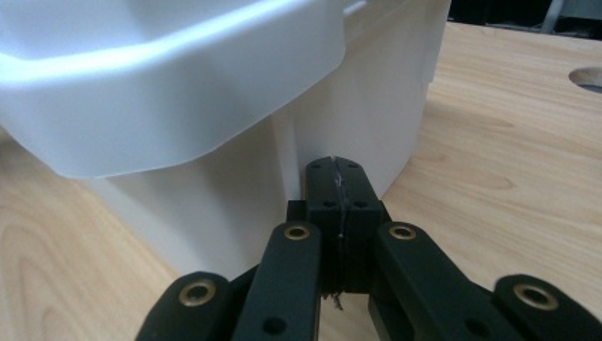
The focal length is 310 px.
the spot at (253, 151) depth value: 3.2 inches
estimated 3D distance, the spot at (263, 155) to the spot at (56, 282): 6.5 inches
nearer of the spot at (165, 212) and the spot at (56, 282): the spot at (165, 212)
farther one between the spot at (374, 81) and the spot at (568, 68): the spot at (568, 68)
the spot at (263, 155) vs the spot at (359, 303) farther: the spot at (359, 303)
3D dist the spot at (374, 81) to the spot at (165, 212): 3.4 inches
straight-line distance the spot at (568, 68) to the spot at (359, 303): 11.8 inches
